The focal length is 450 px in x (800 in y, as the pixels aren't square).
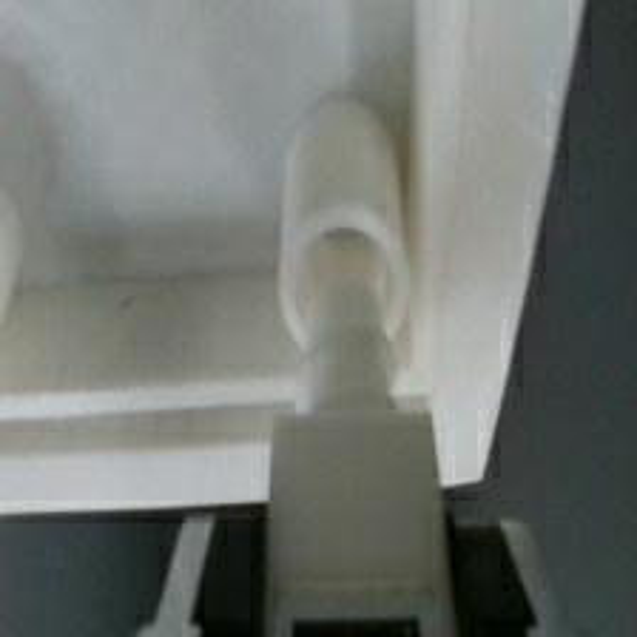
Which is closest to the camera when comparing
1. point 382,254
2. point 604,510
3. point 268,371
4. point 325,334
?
point 325,334

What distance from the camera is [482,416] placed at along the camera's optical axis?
0.445 feet

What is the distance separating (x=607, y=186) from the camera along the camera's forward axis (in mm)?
139

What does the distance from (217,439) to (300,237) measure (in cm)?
5.8

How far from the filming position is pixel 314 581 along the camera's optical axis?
6.9 centimetres

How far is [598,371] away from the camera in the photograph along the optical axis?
6.92 inches

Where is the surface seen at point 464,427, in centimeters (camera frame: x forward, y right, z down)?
(13.8, 4.3, 2.0)

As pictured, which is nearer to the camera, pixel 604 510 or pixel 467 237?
pixel 467 237

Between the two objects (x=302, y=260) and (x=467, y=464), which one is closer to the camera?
(x=302, y=260)

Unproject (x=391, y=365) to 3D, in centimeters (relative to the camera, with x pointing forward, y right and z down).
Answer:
(8.7, 1.3, 0.6)

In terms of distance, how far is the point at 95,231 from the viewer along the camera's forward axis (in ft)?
0.455

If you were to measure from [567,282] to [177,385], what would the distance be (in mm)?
130

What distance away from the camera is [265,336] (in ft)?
0.444

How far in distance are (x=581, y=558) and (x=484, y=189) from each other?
0.640 feet

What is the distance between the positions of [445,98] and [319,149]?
0.108 feet

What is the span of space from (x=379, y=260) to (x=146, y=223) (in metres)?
0.074

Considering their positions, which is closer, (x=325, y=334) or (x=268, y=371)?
(x=325, y=334)

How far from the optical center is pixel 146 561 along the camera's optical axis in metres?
0.241

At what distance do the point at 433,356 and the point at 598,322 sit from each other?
8.1 cm

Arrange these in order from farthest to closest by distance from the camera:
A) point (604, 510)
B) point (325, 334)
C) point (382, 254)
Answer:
point (604, 510), point (382, 254), point (325, 334)

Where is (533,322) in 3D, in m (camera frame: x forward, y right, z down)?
(0.164, 0.076, 0.002)

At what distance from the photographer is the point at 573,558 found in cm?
24.1

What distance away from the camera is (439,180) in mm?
99
